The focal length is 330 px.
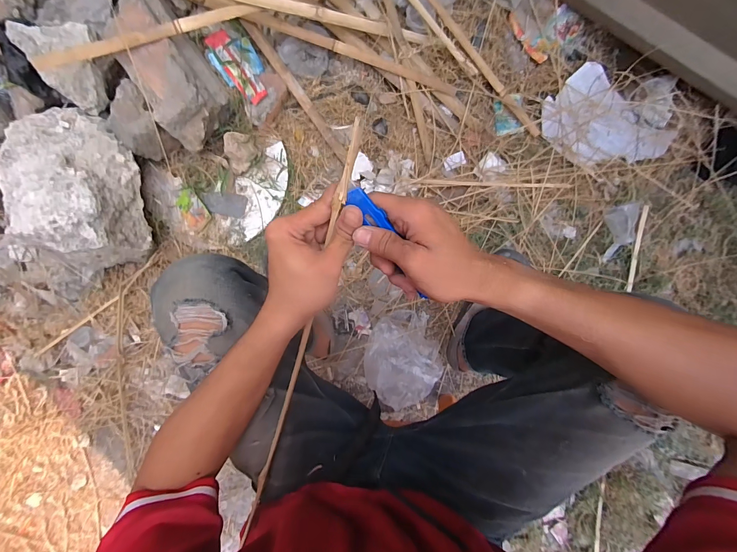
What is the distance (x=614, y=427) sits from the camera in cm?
32.2

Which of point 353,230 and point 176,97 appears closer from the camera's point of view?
point 353,230

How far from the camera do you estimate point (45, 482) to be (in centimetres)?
84.6

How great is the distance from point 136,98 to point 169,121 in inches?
4.43

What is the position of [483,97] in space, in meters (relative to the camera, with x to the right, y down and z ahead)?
(0.283, -0.439, 0.800)

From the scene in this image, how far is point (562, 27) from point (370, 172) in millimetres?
560

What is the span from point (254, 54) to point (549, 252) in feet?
2.840

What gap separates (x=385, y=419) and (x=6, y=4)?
134.0cm

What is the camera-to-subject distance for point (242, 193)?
0.846m

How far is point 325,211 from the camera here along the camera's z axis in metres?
0.294

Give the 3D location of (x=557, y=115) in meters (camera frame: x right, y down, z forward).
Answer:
(0.433, -0.368, 0.746)

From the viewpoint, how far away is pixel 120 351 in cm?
82.7

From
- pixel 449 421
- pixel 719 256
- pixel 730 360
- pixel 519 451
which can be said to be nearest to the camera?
pixel 730 360

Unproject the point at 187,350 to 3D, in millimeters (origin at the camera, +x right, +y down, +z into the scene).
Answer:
(-197, 82, 356)

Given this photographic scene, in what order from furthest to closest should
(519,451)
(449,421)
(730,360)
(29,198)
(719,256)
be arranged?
(719,256), (29,198), (449,421), (519,451), (730,360)

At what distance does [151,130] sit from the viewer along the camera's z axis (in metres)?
0.722

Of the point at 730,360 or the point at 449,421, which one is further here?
the point at 449,421

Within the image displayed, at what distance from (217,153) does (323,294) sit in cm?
71.2

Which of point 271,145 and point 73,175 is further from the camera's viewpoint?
point 271,145

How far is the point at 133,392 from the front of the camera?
845 mm

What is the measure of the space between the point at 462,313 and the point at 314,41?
72.8cm

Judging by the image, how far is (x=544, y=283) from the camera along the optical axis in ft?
0.865

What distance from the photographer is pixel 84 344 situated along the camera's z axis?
84.5 cm
